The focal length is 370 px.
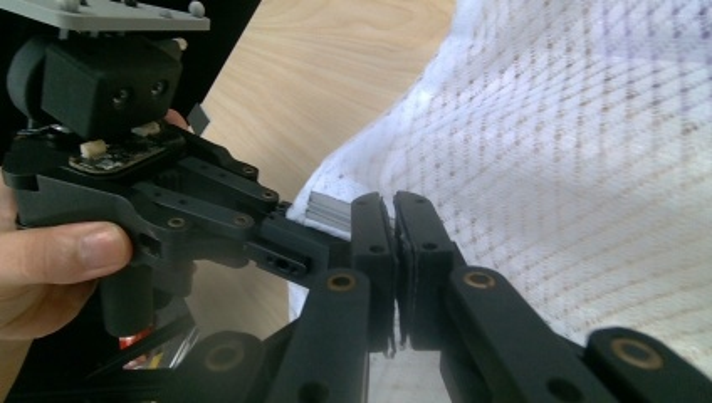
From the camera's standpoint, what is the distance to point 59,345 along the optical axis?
133.0cm

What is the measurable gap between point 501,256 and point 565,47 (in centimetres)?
8.1

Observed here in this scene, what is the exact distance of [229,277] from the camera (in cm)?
25.6

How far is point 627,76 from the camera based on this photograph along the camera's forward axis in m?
0.12

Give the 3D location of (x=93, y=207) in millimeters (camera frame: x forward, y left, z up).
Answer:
(105, 76, -1)

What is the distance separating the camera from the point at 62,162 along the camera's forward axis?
0.11 metres

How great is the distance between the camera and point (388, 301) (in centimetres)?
7.8

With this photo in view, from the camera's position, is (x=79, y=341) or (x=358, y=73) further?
(x=79, y=341)

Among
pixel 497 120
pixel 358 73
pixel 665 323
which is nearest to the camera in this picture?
pixel 665 323

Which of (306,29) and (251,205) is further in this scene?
(306,29)

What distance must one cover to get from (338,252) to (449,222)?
0.254 feet

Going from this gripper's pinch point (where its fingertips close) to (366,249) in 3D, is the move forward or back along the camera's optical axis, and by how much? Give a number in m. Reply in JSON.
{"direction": "back", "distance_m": 0.034}

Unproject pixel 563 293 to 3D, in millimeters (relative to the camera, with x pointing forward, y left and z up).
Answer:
(123, -71, -31)

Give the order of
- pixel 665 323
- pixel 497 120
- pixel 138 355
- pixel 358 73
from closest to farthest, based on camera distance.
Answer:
1. pixel 665 323
2. pixel 497 120
3. pixel 358 73
4. pixel 138 355

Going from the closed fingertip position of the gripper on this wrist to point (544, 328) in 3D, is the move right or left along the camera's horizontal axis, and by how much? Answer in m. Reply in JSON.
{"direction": "right", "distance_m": 0.021}

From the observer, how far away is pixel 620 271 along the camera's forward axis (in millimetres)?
112

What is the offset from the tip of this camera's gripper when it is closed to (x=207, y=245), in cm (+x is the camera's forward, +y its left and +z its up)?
(0.1, 5.5, -0.5)

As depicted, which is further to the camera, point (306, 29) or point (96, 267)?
point (306, 29)

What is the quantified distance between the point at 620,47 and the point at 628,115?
2.5 cm

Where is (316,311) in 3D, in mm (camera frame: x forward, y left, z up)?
(62, 6, -19)

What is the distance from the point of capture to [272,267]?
4.84 inches

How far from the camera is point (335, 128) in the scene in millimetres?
229

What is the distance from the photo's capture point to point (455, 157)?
6.03 inches

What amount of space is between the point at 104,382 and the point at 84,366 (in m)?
0.11

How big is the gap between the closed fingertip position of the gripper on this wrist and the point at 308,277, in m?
0.03

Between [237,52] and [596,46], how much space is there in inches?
13.01

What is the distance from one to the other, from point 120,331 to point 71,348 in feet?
5.27
